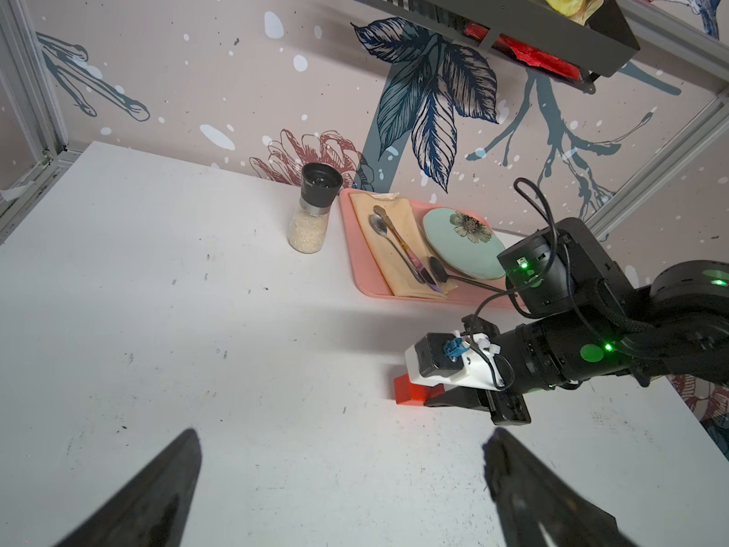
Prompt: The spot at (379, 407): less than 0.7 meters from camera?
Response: yep

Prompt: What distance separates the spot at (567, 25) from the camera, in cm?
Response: 36.5 centimeters

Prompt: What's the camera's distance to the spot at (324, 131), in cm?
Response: 58.4 centimeters

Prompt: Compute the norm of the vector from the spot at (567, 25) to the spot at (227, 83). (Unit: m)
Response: 0.484 meters

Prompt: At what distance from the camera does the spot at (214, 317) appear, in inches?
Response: 15.2 inches

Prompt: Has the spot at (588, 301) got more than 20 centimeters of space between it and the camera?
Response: yep

